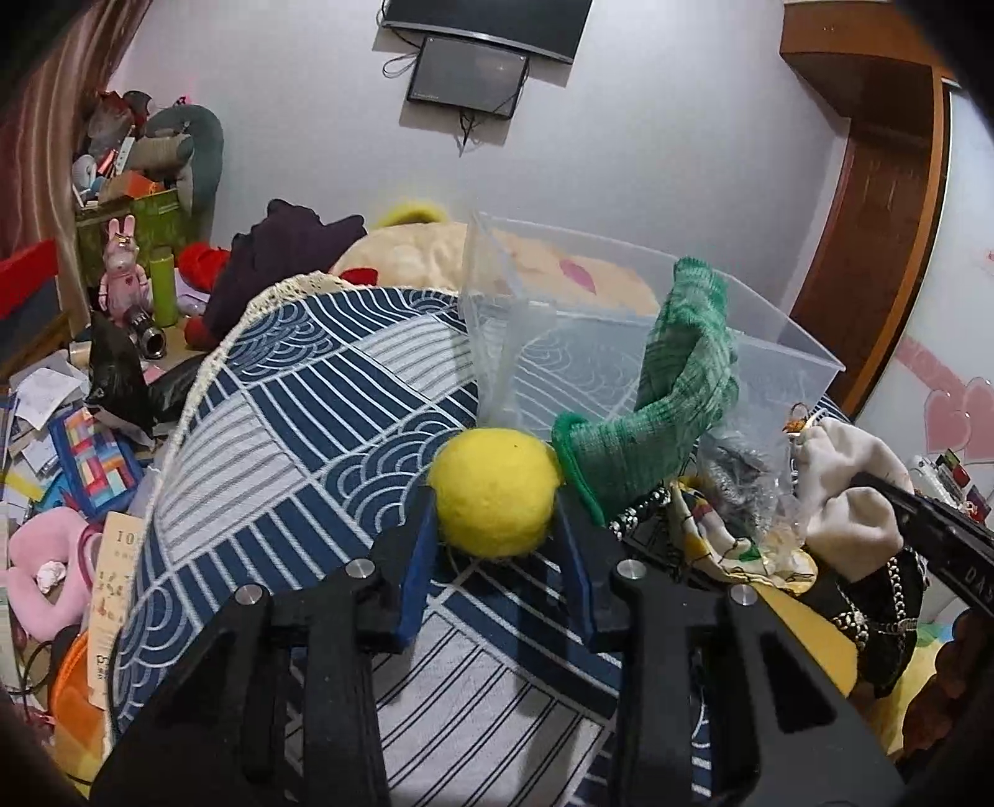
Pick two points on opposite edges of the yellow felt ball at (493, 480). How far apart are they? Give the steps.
Real span ≈ 4.2 cm
Opposite edges: (474, 556), (507, 429)
Apparent span = √((507 - 474)² + (556 - 429)²) = 131 px
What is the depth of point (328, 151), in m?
1.131
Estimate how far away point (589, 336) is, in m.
0.140
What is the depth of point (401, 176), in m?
1.256
